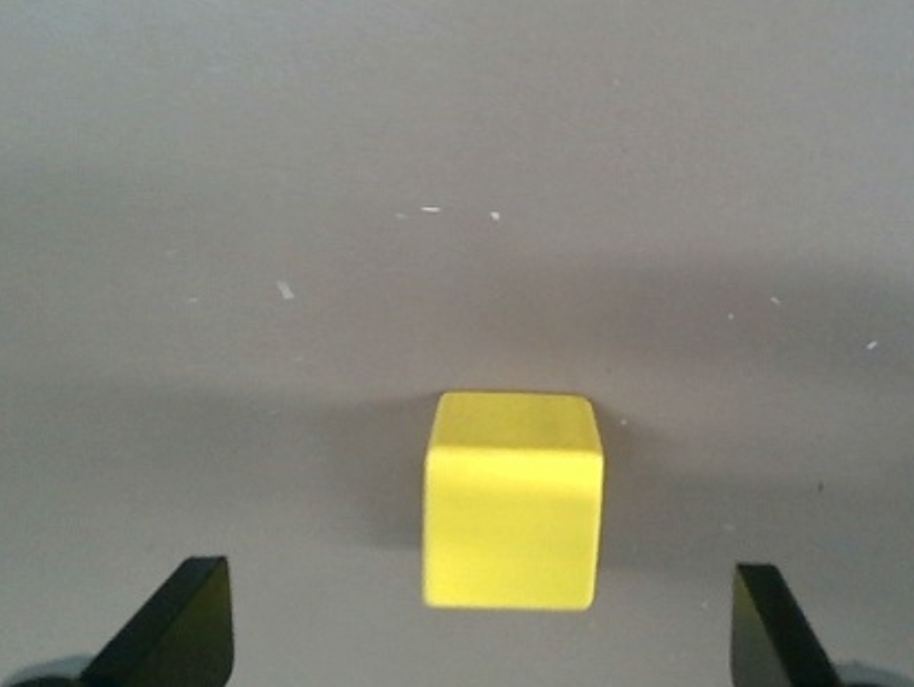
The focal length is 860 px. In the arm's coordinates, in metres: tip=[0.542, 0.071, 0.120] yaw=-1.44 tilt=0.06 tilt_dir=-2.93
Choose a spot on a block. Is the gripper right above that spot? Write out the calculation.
Block: pixel (511, 498)
Spot straight below the gripper: (504, 429)
Gap right in the picture ≈ 0.002 m
Gap up in the picture ≈ -0.016 m
Picture right, in the arm's axes = (cos(yaw), sin(yaw)) = (cos(-1.44), sin(-1.44)) = (0.130, -0.991)
Picture up, in the arm's axes = (-sin(yaw), cos(yaw)) = (0.991, 0.130)
Move = gap right × picture right + gap up × picture up = 0.002 × (0.130, -0.991) + (-0.016) × (0.991, 0.130) = (-0.016, -0.004) m
Target = tip + move = (0.542, 0.071) + (-0.016, -0.004) = (0.526, 0.067) m
Length of the move = √((-0.016)² + (-0.004)²) = 0.016 m
Lined up (within 0.02 m)? 0.016 < 0.02, so yes
